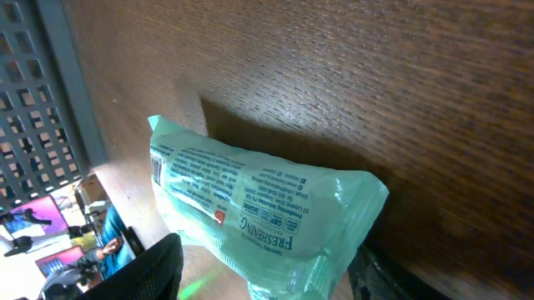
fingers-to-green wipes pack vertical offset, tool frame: Up by 1.6 cm.
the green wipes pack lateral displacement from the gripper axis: Right by 0.5 cm.
